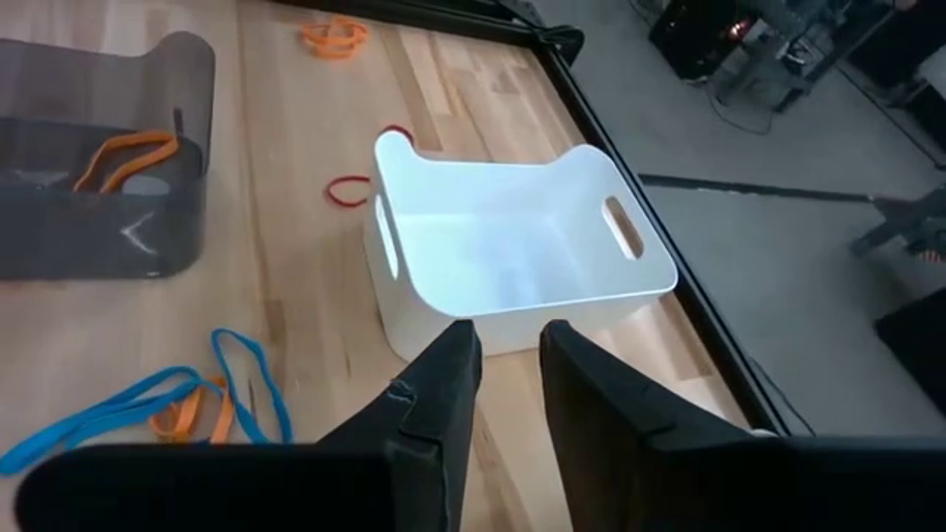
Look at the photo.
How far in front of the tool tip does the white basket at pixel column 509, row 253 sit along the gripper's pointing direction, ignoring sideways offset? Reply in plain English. About 0.276 meters.
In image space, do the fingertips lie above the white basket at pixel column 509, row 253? No.
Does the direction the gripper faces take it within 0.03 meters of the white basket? No.
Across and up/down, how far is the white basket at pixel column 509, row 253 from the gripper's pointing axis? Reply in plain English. You'd move 0.018 meters to the right and 0.075 meters down.
